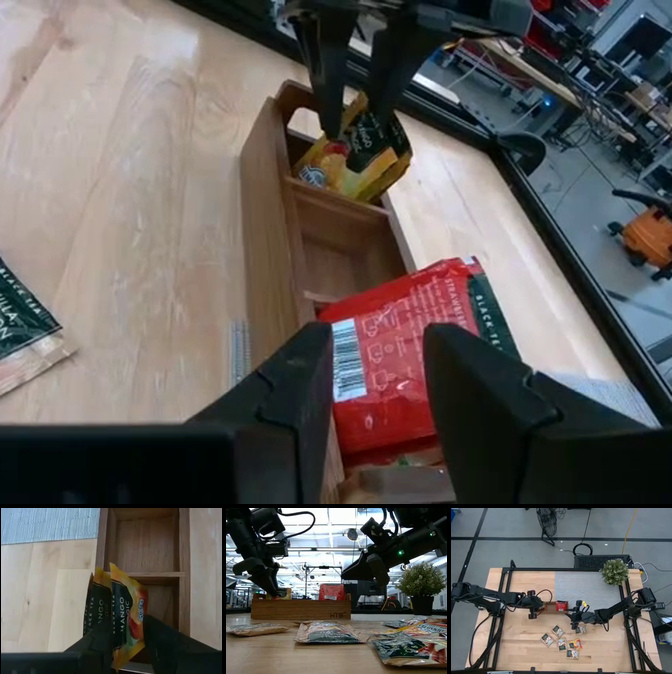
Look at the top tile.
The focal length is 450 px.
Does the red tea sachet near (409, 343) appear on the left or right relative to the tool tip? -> right
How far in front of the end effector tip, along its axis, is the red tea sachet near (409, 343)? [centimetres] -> 4.4 centimetres
